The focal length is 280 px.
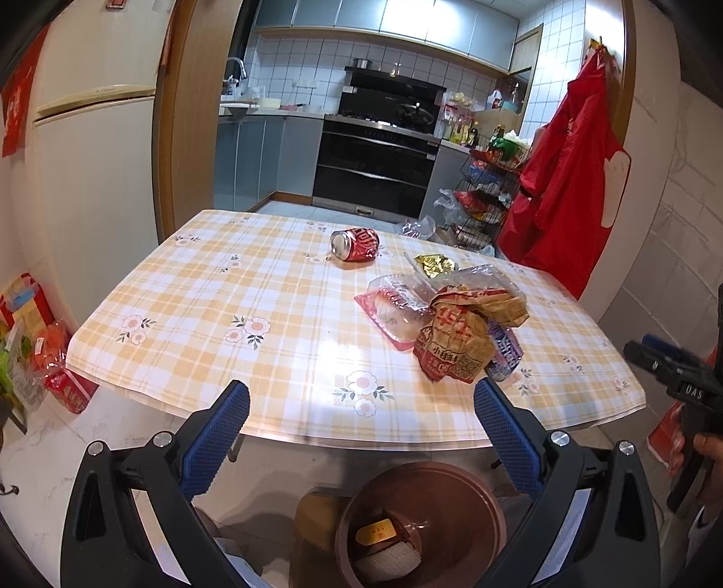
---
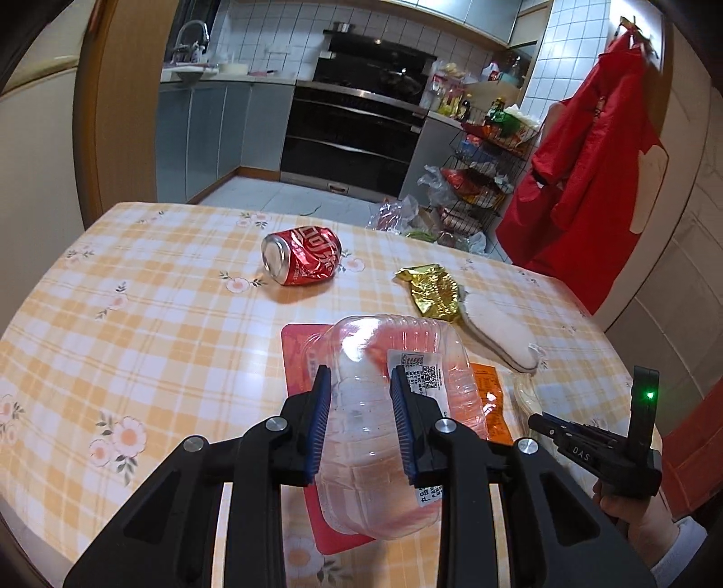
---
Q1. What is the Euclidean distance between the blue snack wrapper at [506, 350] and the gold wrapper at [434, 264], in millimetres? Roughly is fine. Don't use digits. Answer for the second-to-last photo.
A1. Two hundred eighty-three millimetres.

